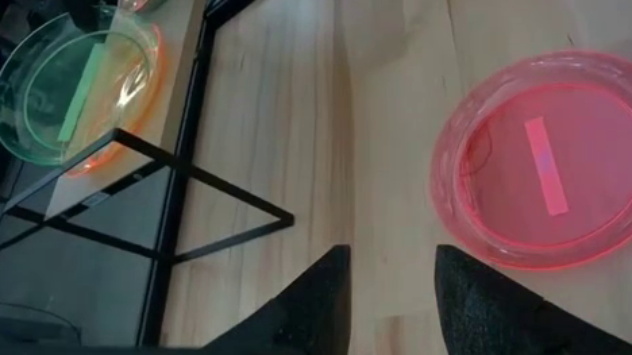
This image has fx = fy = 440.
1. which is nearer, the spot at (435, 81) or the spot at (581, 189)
spot at (581, 189)
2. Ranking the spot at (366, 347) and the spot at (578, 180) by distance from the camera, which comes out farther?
spot at (366, 347)
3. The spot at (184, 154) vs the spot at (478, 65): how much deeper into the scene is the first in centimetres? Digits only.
26.3
